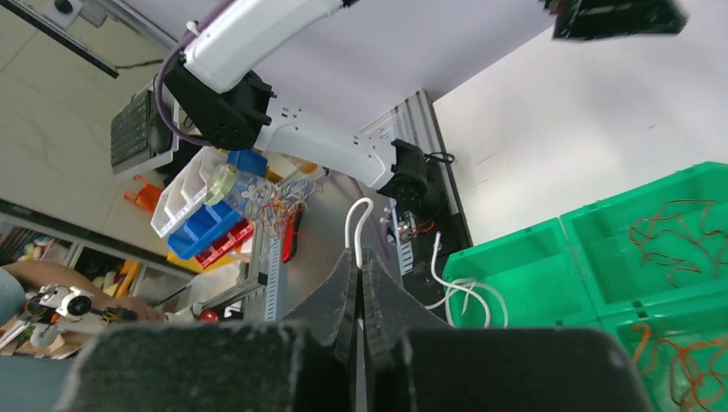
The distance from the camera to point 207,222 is 1.234 m.
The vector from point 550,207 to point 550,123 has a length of 0.147 m.
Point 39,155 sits 2.142 m from the camera.
